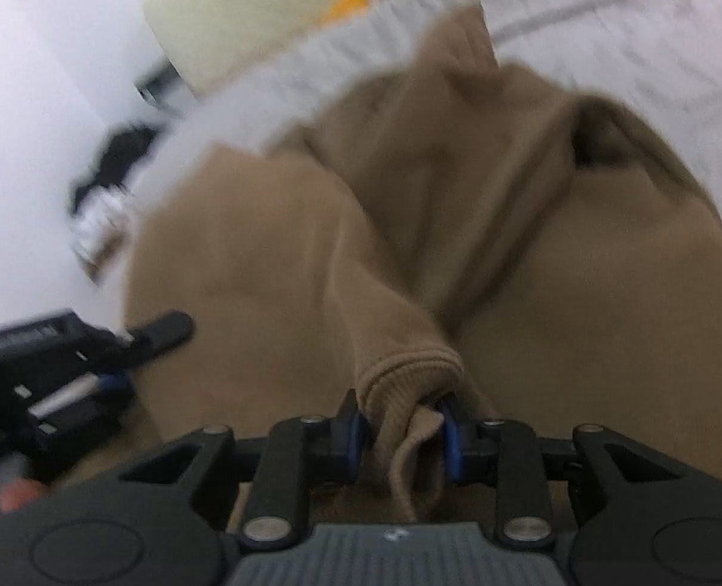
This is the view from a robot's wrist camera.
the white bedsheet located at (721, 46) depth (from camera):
0.278 m
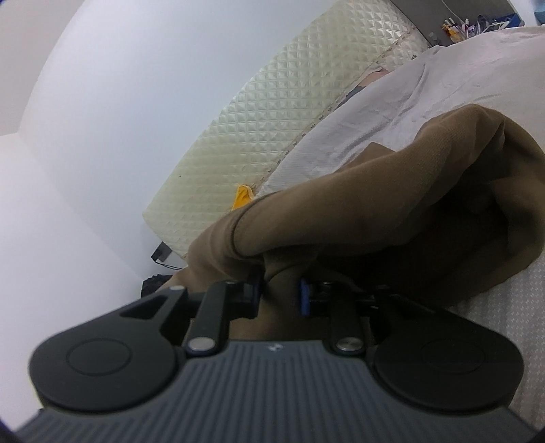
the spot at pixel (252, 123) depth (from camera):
1.172 m
